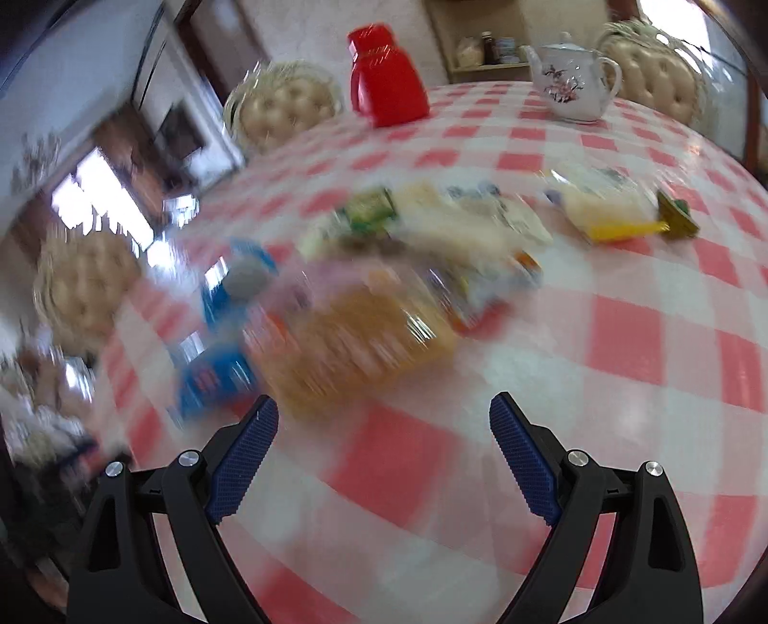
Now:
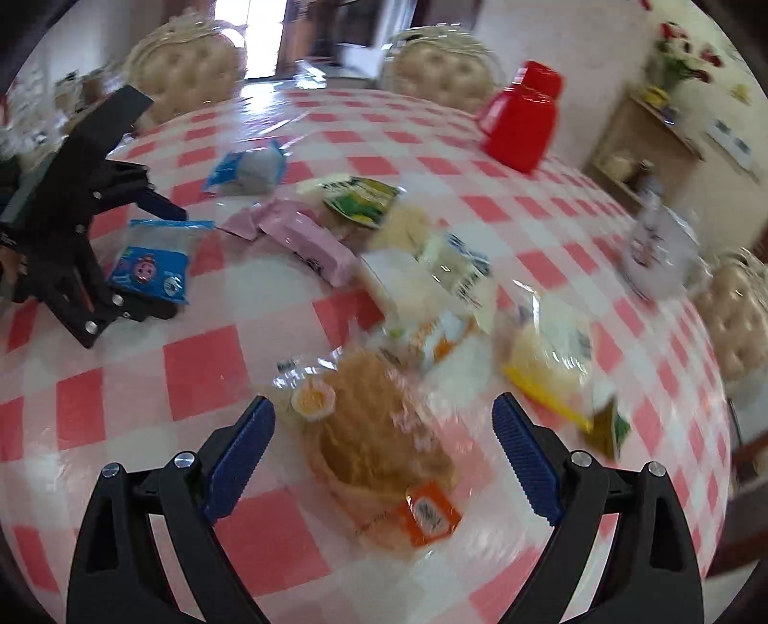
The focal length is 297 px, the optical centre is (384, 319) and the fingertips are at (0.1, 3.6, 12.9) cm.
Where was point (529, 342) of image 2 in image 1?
[585, 204]
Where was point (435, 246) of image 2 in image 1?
[453, 203]
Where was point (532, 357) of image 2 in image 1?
[600, 209]
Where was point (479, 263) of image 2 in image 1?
[490, 191]
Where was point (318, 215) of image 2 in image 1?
[339, 257]
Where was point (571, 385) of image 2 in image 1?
[632, 206]
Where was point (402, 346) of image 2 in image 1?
[505, 282]
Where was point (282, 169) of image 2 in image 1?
[264, 256]
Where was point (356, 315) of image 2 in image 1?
[448, 290]
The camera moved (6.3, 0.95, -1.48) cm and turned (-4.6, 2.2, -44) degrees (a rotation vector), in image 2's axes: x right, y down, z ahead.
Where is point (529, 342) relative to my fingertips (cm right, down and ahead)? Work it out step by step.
Match in image 1: (585, 204)
Lens distortion: too large to triangulate
Estimated depth ≈ 19.3 cm
Right of the camera ≈ 10.3 cm
Down from the camera ≈ 1.6 cm
From the fingertips = (right, down, depth) - fingertips = (10.3, 1.6, 19.3) - (0.1, 3.6, 12.9) = (10.2, -2.0, 6.4) cm
If I closed now, would that point be between the fingertips? no
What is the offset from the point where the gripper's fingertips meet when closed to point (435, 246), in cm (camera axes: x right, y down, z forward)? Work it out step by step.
Match in image 1: (453, 203)
Lens distortion: too large to triangulate
Estimated depth ≈ 23.5 cm
Right of the camera ≈ 4.1 cm
Down from the camera ≈ -6.0 cm
From the fingertips = (right, down, depth) - fingertips = (4.1, -6.0, 23.5) - (0.1, 3.6, 12.9) = (4.0, -9.6, 10.6) cm
If I closed now, would that point be between the fingertips? no
